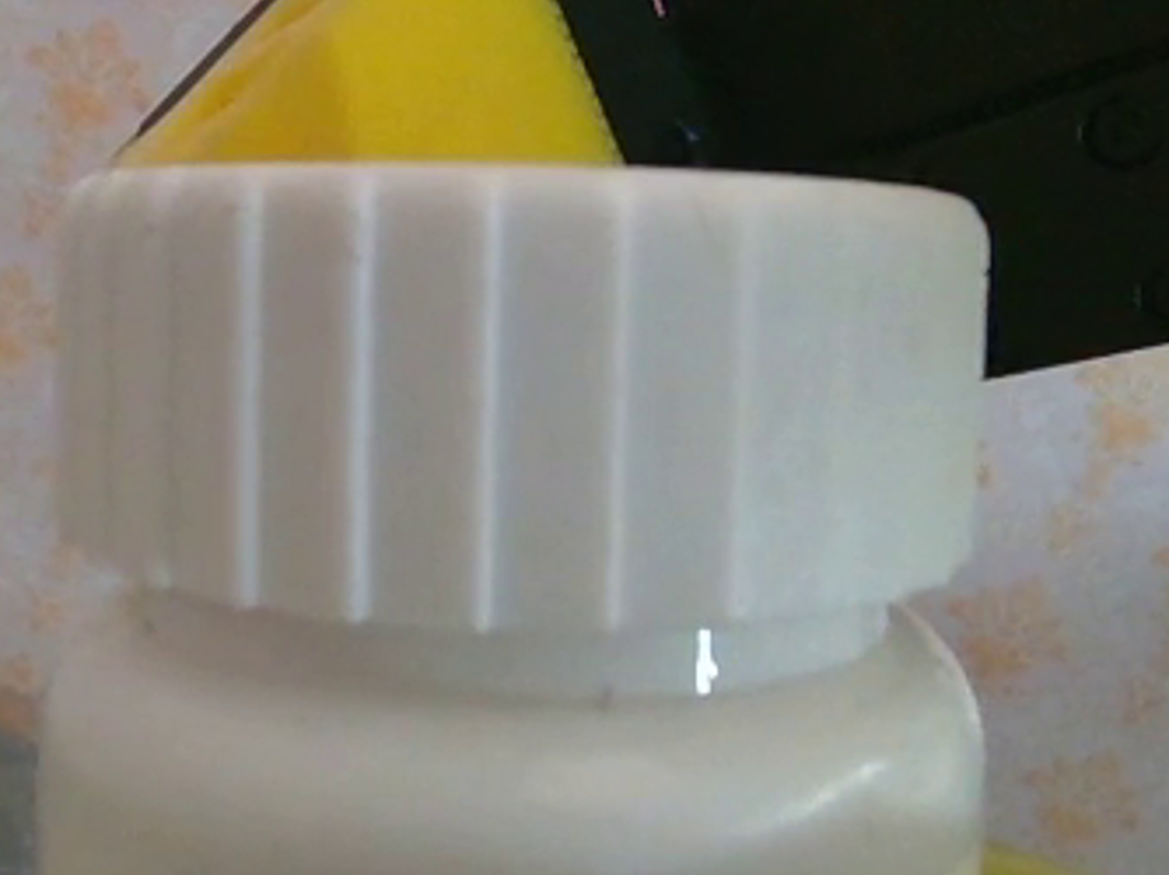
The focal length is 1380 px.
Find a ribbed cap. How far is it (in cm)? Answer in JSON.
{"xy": [372, 393], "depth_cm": 4.5}
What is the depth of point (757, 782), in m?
0.047
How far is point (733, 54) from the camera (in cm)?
13.9
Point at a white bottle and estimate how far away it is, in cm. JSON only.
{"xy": [512, 771], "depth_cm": 4.5}
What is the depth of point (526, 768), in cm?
4.5
